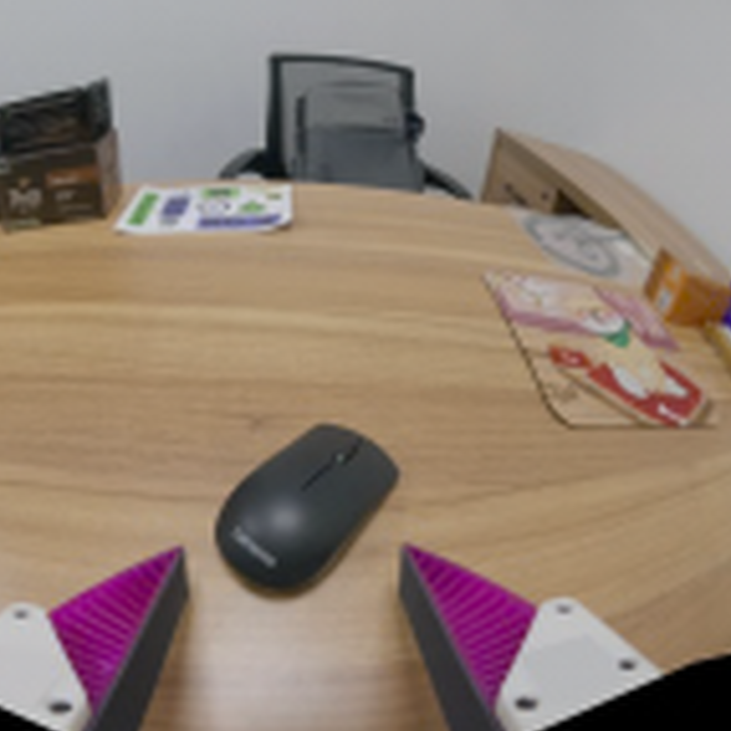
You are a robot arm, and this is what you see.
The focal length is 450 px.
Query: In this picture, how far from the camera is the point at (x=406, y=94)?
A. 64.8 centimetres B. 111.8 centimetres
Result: B. 111.8 centimetres
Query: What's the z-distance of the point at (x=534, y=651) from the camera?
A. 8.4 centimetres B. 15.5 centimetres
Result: A. 8.4 centimetres
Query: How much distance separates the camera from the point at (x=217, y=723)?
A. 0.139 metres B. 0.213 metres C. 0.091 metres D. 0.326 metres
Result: A. 0.139 metres
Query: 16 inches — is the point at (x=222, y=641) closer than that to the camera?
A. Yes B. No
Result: A. Yes
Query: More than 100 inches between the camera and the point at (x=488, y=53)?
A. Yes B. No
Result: B. No
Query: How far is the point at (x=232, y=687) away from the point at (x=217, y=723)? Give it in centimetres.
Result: 2.0 centimetres
